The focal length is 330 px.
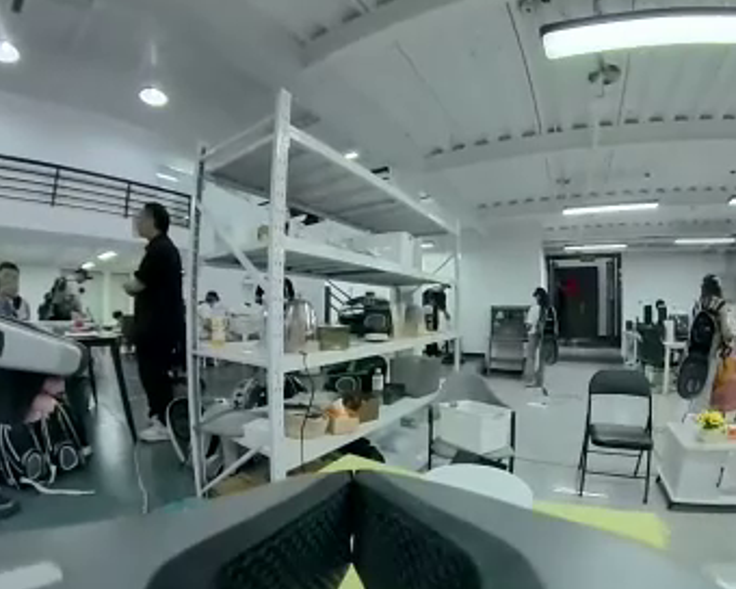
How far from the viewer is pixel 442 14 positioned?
1.41 metres

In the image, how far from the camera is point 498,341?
5.41 m

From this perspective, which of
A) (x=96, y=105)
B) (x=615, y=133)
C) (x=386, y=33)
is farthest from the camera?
(x=96, y=105)

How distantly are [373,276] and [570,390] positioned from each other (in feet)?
12.48

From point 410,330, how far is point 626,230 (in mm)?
4514

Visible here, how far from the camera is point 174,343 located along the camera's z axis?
77.95 inches

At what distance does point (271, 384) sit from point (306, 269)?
104.5 cm

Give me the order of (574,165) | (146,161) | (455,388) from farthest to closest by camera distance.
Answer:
1. (146,161)
2. (574,165)
3. (455,388)

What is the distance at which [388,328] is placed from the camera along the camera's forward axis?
2193mm

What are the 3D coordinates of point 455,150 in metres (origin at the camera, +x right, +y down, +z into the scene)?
(0.947, -1.554, 3.357)

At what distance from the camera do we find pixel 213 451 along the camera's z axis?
1.51 meters

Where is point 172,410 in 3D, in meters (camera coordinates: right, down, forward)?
(-1.225, 0.719, 1.787)

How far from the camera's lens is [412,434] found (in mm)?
2422

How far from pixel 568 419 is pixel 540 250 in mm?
2835

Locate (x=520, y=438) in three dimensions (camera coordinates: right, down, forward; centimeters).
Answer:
(142.4, 131.7, 273.5)

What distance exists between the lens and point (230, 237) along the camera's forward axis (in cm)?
135.7

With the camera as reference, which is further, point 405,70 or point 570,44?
point 405,70

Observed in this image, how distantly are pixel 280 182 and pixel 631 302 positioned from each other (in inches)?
217.44

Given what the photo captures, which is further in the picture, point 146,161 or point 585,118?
point 146,161

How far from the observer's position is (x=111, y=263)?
590.8 centimetres

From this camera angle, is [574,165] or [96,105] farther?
[96,105]

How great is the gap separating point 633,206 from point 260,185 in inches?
166.44

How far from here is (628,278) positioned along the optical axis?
4422 millimetres
